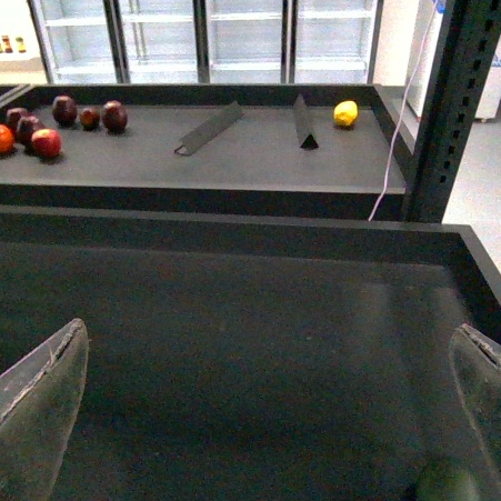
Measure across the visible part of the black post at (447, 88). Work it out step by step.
Physical size ≈ 7.4 cm
Opposite edges: (429, 83), (479, 99)
Size in the image = √((479 − 429)² + (99 − 83)²) = 52 px
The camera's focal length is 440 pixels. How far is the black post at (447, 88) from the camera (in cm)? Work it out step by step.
Depth = focal length × physical size ÷ size in the image = 440 × 7.4 ÷ 52 = 62.6 cm
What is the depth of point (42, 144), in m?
1.203
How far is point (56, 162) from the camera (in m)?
1.181
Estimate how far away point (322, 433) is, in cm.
51.3
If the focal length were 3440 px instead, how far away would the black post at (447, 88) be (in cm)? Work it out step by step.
Depth = focal length × physical size ÷ size in the image = 3440 × 7.4 ÷ 52 = 489.5 cm
